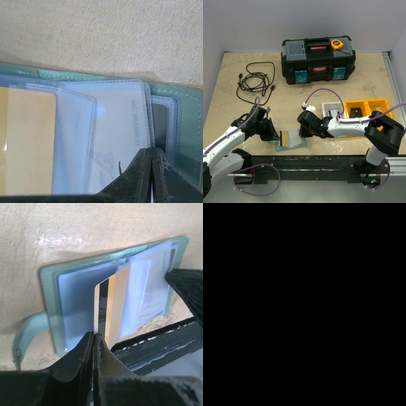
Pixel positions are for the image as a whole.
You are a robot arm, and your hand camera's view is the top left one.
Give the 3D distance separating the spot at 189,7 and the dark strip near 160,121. 5.7 cm
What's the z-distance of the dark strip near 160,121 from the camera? 14.7 cm
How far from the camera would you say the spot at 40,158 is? 18.3 cm
